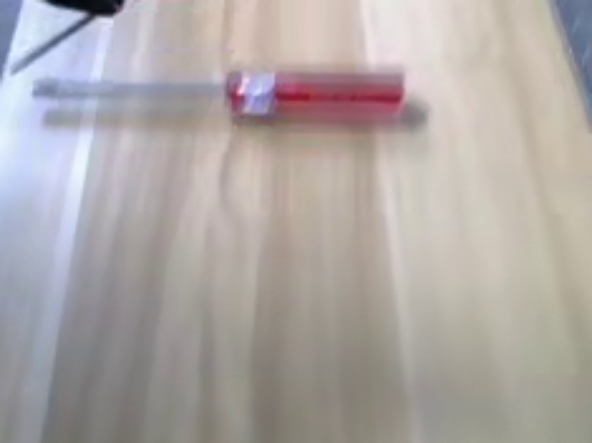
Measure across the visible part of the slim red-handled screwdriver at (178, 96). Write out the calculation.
Physical size ≈ 18.3 cm
Endpoints: (36, 96), (409, 96)
Apparent size = 409 - 36 = 373 px
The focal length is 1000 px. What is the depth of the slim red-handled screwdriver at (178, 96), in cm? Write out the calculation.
Distance from the camera = focal length × physical size / apparent size = 1000 × 18.3 / 373 = 49.1 cm
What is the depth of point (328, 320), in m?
0.396
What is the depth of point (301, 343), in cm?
39.0
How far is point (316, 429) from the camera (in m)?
0.364
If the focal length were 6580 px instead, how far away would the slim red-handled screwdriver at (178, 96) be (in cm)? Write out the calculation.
Distance from the camera = focal length × physical size / apparent size = 6580 × 18.3 / 373 = 322.8 cm
